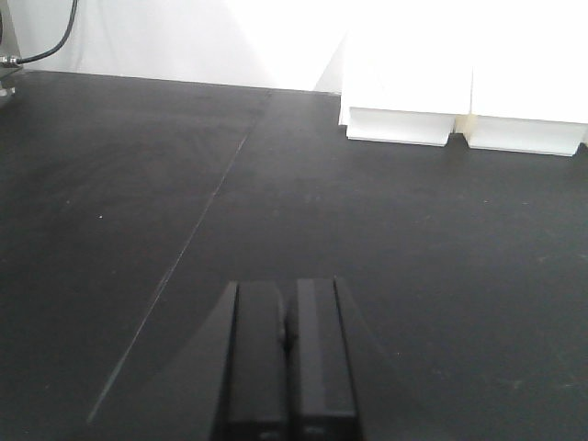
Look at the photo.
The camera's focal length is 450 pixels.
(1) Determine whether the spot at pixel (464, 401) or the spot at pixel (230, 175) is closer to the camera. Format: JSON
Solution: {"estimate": "spot at pixel (464, 401)"}
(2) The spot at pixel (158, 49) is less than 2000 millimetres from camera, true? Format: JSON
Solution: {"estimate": true}
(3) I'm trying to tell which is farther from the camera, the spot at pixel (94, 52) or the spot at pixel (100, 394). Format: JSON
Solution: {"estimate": "spot at pixel (94, 52)"}
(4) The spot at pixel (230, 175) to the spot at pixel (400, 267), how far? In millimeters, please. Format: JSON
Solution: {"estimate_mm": 222}
